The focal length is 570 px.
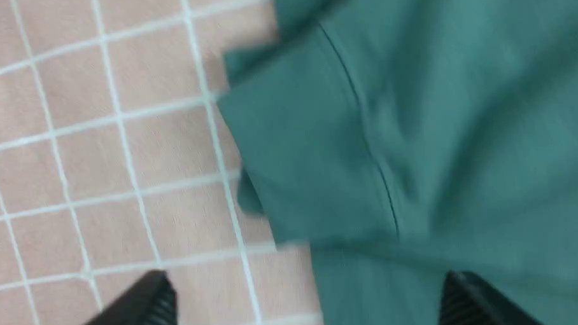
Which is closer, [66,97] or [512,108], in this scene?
[512,108]

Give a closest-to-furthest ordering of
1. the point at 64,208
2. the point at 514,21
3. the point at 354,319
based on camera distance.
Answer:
the point at 514,21
the point at 354,319
the point at 64,208

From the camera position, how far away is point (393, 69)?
232 mm

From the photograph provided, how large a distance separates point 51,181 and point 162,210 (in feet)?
0.221

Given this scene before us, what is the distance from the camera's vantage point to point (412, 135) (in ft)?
0.768

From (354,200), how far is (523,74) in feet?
0.276

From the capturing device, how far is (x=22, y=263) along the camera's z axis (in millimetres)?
325

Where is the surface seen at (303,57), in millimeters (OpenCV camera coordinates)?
(6, -45, 245)

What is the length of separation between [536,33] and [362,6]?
0.067 meters

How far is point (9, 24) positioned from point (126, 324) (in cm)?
25.6

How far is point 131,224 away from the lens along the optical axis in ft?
0.963

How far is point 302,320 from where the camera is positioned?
10.60 inches

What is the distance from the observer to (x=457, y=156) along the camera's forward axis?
0.752 ft

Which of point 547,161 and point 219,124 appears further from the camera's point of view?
point 219,124

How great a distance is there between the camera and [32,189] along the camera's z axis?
31.3cm

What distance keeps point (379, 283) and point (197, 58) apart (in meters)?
0.130

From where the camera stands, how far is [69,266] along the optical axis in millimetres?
314

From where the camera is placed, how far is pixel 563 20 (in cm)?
20.7

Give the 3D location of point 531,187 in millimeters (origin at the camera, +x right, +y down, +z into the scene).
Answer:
(93, 10, 221)

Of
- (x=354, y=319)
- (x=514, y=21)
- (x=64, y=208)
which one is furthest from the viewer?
(x=64, y=208)

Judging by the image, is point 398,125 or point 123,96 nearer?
point 398,125

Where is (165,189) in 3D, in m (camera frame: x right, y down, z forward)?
(-0.061, 0.013, 0.282)

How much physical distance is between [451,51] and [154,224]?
16.4cm
